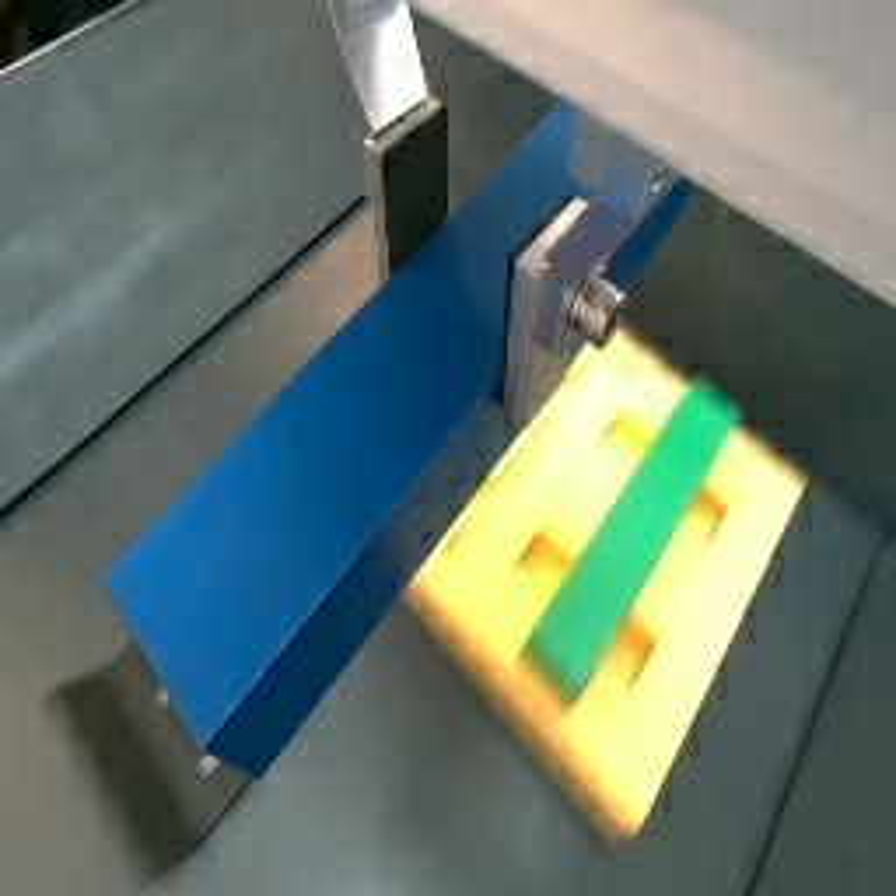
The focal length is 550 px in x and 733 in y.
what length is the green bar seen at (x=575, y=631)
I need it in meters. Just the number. 0.200
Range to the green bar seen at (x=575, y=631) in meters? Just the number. 0.324
